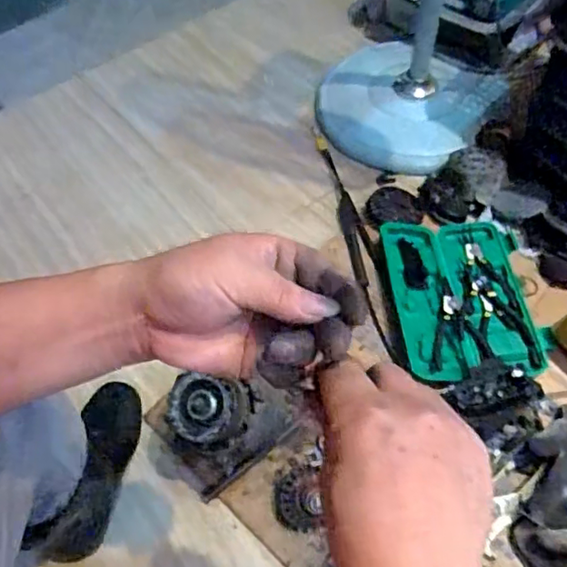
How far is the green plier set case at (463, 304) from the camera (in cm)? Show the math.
Edges: (398, 329), (545, 329)
Actual size ≈ 23.6 cm
Apparent size = 545 - 398 = 147 px
Focal length ≈ 580 px
Distance = focal length × actual size / apparent size = 580 × 23.6 / 147 = 93.1 cm
